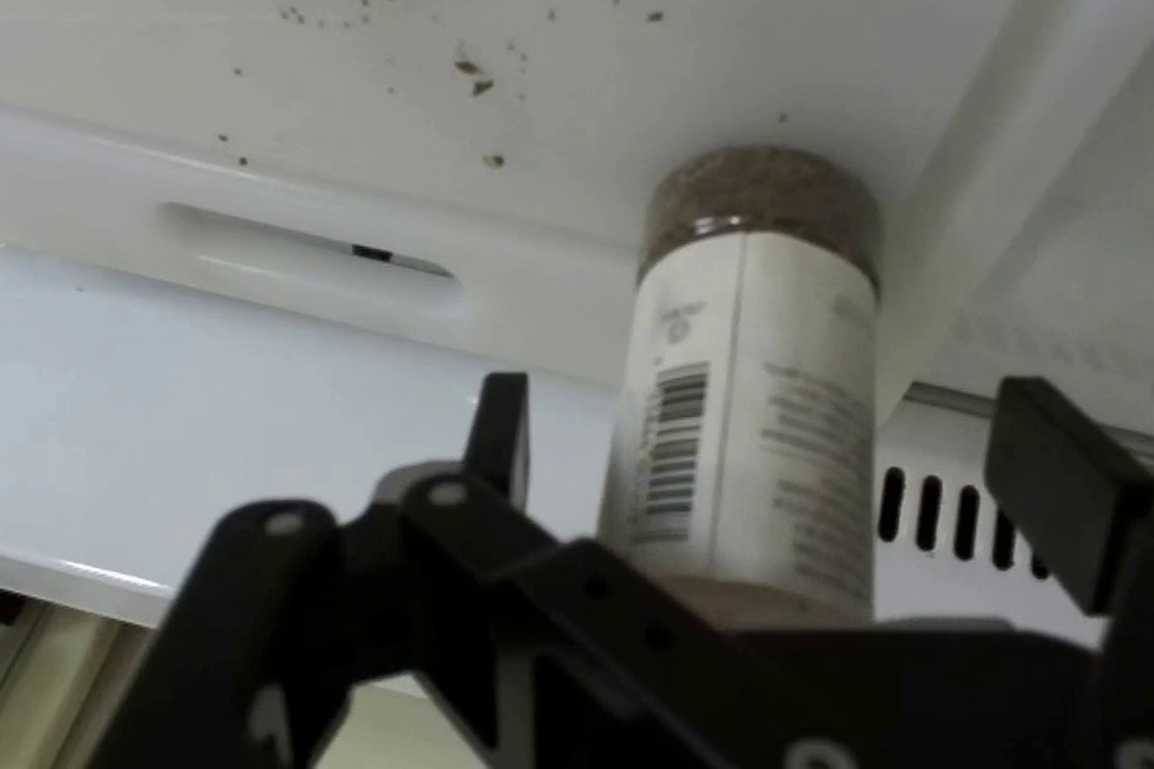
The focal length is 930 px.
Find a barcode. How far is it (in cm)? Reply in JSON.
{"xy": [674, 417], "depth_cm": 14.3}
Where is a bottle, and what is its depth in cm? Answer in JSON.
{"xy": [742, 468], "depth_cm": 13.6}
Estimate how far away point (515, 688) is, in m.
0.100
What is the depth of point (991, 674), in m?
0.089
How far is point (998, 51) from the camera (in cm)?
14.4
